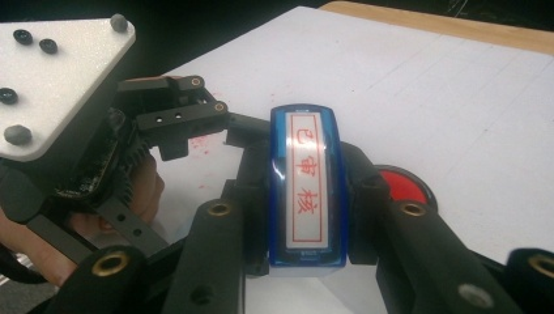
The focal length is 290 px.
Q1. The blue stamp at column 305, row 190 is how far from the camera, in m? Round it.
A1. 0.08 m

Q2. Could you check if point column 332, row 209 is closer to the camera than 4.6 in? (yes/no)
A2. yes

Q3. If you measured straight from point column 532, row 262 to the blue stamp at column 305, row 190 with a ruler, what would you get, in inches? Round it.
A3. 2 in

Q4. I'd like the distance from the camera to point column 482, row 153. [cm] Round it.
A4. 23 cm

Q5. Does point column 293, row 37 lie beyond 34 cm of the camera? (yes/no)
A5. yes

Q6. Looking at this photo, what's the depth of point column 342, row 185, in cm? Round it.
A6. 8 cm

